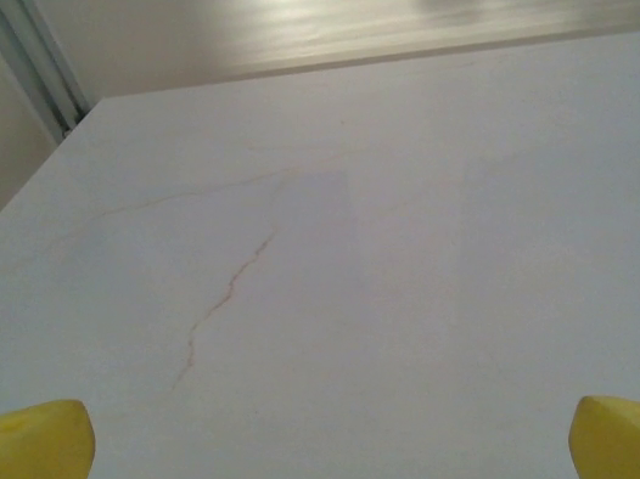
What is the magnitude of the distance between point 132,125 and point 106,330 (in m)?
0.235

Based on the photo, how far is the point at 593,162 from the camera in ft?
0.890

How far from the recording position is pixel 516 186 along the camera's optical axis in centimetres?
26.7

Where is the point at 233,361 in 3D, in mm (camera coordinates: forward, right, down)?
(212, -39, 54)

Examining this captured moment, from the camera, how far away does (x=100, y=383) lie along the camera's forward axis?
0.707 ft

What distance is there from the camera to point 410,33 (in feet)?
1.357

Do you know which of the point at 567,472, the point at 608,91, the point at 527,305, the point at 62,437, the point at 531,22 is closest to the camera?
the point at 62,437

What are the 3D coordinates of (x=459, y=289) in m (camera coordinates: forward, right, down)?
(0.220, 0.064, 0.023)

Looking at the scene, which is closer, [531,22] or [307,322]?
[307,322]

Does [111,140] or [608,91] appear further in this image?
[111,140]

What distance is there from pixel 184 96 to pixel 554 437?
39.9 cm

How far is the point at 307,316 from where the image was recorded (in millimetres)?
224

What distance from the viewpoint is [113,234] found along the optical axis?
300mm

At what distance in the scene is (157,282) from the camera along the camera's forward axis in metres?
0.260

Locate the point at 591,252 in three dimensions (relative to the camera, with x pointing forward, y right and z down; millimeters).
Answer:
(222, 128, 6)

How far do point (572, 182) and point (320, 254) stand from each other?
144mm

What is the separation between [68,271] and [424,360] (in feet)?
0.690

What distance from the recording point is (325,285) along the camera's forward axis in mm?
237

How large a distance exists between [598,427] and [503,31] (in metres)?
0.399

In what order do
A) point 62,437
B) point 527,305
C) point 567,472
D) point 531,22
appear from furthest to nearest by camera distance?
point 531,22 > point 527,305 > point 567,472 > point 62,437

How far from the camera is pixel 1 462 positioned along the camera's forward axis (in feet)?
0.231

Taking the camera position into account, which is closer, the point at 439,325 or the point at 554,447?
the point at 554,447

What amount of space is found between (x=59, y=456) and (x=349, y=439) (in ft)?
0.376
